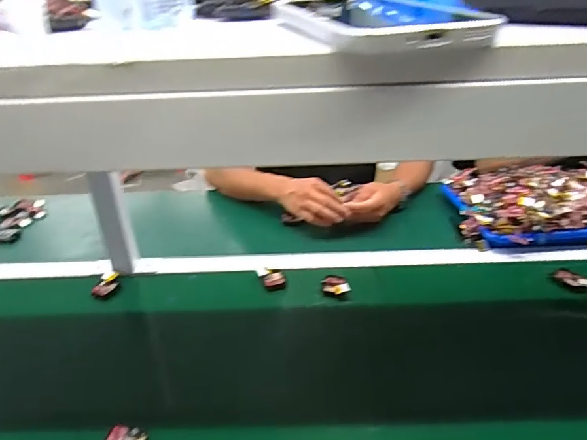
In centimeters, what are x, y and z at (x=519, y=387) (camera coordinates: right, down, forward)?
(59.2, 44.2, 116.9)

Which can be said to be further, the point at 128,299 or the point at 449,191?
the point at 449,191

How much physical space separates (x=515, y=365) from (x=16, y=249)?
49.18 inches

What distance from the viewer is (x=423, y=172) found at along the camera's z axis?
3.387 feet

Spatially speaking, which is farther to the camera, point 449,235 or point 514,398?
point 514,398

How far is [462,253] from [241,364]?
48.1 centimetres

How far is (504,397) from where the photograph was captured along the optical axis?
1.12 m

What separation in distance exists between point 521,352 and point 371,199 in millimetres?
728

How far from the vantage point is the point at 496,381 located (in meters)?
1.12

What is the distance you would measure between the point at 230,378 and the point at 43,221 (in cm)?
52.0

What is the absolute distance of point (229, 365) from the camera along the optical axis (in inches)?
34.71

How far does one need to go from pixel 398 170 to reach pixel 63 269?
2.430 feet

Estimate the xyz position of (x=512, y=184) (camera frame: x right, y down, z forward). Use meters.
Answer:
(0.409, -0.065, 0.847)

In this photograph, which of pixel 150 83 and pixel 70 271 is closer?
pixel 150 83

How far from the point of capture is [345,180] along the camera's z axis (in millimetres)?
1011

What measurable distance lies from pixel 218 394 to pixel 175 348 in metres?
0.13

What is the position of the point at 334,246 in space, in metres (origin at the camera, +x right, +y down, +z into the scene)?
(0.079, 0.054, 0.871)

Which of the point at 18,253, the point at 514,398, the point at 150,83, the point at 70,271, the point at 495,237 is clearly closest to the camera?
the point at 150,83

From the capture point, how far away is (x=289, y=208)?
84.4cm

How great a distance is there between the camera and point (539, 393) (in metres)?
1.19

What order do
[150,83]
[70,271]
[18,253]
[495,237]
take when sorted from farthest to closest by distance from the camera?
[18,253] > [495,237] > [70,271] > [150,83]

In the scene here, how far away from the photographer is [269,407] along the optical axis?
0.88 metres

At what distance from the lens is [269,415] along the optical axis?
873mm
